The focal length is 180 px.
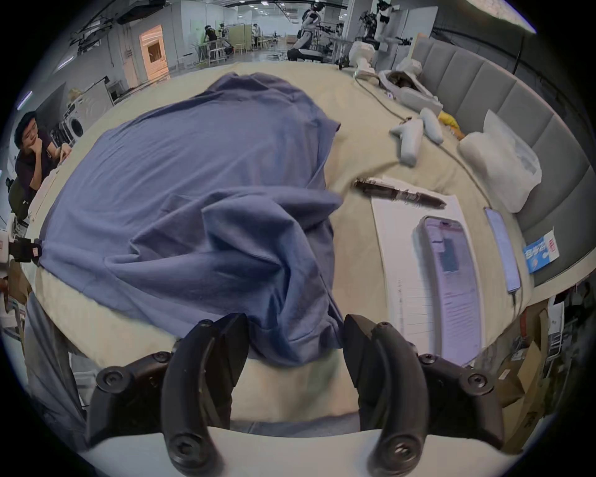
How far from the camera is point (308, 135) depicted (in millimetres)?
220

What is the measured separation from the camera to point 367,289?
0.131 m

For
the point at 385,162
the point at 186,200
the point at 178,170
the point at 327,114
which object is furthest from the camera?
the point at 327,114

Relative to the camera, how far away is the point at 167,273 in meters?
0.113

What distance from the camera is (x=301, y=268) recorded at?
4.11 inches

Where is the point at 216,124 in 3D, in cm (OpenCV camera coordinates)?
(-13.1, -18.3, 22.5)

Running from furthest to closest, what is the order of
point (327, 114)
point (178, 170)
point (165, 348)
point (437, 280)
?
point (327, 114) > point (178, 170) > point (437, 280) > point (165, 348)

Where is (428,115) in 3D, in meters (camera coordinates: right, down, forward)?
(0.321, -0.304, 0.284)

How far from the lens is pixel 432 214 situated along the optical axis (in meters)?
0.174

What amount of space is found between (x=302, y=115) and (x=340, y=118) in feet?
0.223

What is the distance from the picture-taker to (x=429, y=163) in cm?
23.2

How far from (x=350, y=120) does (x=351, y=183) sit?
172 mm

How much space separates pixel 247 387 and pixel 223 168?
0.208 meters

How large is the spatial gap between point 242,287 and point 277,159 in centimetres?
14.6

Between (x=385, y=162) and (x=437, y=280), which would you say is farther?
(x=385, y=162)

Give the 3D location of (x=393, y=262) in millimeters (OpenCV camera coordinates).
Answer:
(86, 22, 143)

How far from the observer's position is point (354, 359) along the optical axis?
0.084 metres

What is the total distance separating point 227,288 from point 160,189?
0.489 feet

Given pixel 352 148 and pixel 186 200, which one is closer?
pixel 186 200

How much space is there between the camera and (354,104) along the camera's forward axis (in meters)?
0.306

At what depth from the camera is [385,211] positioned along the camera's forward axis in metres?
0.169

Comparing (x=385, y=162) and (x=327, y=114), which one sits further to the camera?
(x=327, y=114)

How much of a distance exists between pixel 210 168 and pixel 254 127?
101mm
